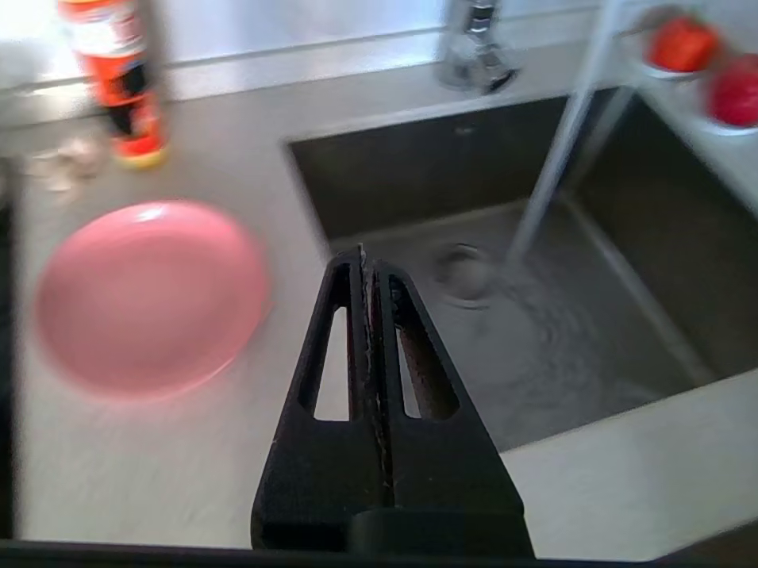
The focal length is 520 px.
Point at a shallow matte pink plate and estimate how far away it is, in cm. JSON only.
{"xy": [155, 287], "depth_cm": 48.9}
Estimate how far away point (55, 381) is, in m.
0.43
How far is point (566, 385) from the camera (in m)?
0.67
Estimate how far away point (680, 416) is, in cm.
42.9
